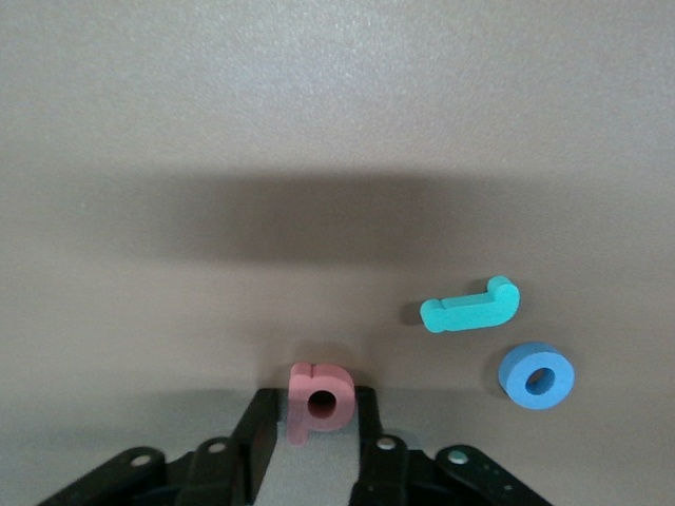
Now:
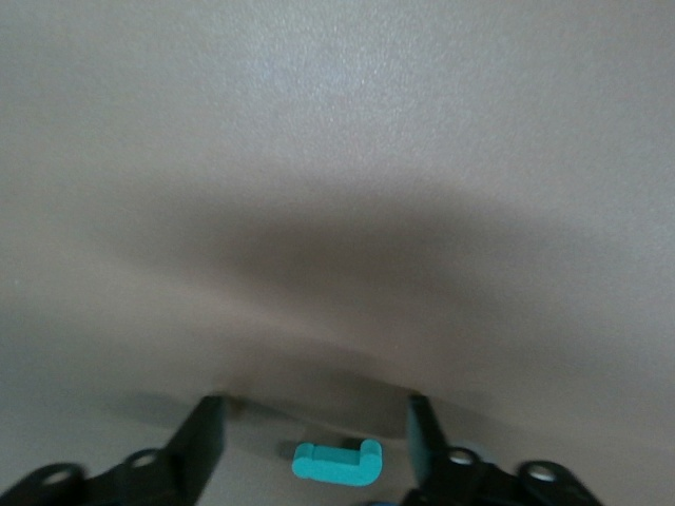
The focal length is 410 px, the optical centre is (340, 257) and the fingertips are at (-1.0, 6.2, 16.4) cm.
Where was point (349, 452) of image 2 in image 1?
[478, 295]
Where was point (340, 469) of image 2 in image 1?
[475, 311]
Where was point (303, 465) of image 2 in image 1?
[436, 316]
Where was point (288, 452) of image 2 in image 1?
[414, 317]
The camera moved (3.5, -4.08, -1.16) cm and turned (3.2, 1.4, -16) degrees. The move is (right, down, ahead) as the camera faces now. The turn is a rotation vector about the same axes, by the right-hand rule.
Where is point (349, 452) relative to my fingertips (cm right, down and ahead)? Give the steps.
Same point in image 1: (478, 295)
Lens distortion: small
With the camera's turn undone = (478, 295) rotated by (-3.2, -1.4, 16) degrees = (449, 353)
Disparity in x = 449 - 349 = 100 px
Pixels from centre = 449 - 340 = 109 px
Depth = (focal length * move right - pixels from centre * move ahead) / disparity = (410 * 3.5 - 109 * (-1.16)) / 100 = (1435 - (-126.44)) / 100 = 1561.44 / 100 = 15.6 cm
Right of the camera = (x - centre x) * depth / focal length = (349 - 340) * 15.6 / 410 = 0.3 cm
Down from the camera = (y - centre y) * depth / focal length = (452 - 257) * 15.6 / 410 = 7.4 cm
From the fingertips = (right, down, depth) - fingertips = (0.3, 7.4, 15.6) - (-1.0, 6.2, 16.4) = (1.3, 1.2, -0.8) cm
Would closing now pinch that exact spot? maybe
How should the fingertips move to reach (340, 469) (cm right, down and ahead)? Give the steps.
Same point in image 1: (475, 311)
Lens distortion: small
With the camera's turn undone = (475, 311) rotated by (-3.2, -1.4, 16) degrees = (442, 368)
Disparity in x = 442 - 340 = 102 px
Pixels from centre = 442 - 340 = 102 px
Depth = (focal length * move right - pixels from centre * move ahead) / disparity = (410 * 3.5 - 102 * (-1.16)) / 102 = (1435 - (-118.32)) / 102 = 1553.32 / 102 = 15.2 cm
Right of the camera = (x - centre x) * depth / focal length = (340 - 340) * 15.2 / 410 = 0.0 cm
Down from the camera = (y - centre y) * depth / focal length = (469 - 257) * 15.2 / 410 = 7.9 cm
From the fingertips = (right, down, depth) - fingertips = (0.0, 7.9, 15.2) - (-1.0, 6.2, 16.4) = (1.0, 1.7, -1.2) cm
Would closing now pinch that exact spot? maybe
